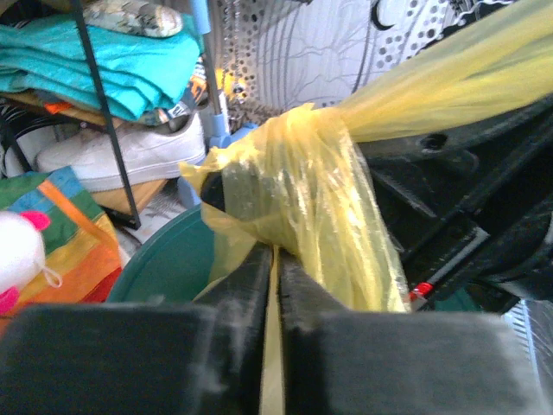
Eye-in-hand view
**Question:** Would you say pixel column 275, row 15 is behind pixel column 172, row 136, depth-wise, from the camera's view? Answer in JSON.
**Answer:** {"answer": true}

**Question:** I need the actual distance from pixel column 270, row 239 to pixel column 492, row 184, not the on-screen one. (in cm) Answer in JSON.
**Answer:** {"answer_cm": 8.3}

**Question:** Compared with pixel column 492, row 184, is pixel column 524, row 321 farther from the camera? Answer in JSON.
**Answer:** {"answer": true}

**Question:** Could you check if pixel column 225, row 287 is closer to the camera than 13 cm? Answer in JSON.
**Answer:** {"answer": true}

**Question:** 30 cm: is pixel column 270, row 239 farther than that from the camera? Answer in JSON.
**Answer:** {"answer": false}

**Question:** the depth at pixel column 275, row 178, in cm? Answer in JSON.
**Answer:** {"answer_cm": 12.1}

